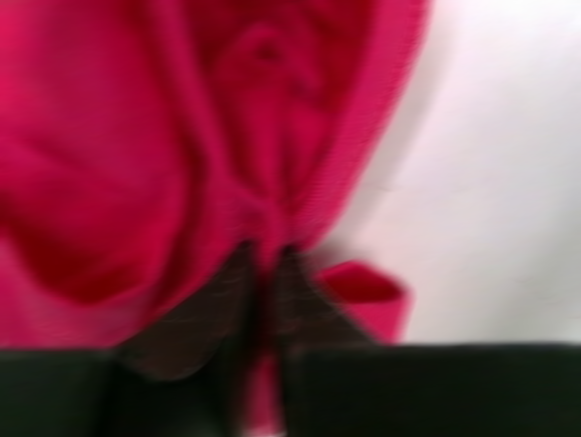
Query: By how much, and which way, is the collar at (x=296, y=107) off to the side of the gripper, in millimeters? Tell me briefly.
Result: Probably 9 millimetres right.
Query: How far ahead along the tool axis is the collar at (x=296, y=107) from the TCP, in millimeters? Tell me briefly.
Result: 44 millimetres along the approach axis.
